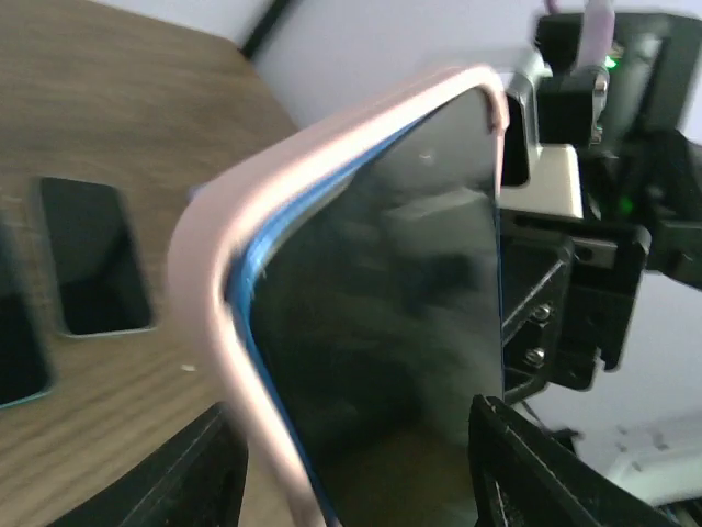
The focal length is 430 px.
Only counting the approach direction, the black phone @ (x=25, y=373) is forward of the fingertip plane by 0.141 m.
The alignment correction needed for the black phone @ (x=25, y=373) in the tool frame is 0.207 m to the left and 0.101 m down.
